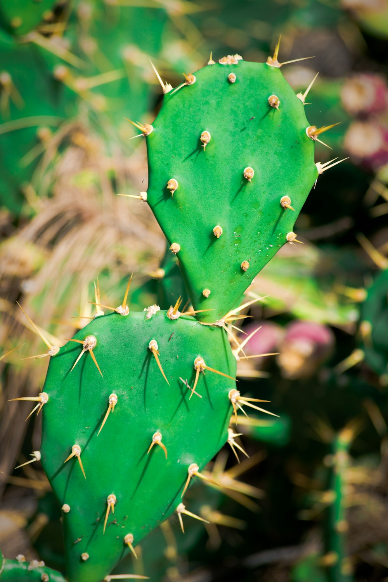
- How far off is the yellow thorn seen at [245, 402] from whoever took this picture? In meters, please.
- 0.433 m
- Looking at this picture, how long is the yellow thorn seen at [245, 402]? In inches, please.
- 1.3 in
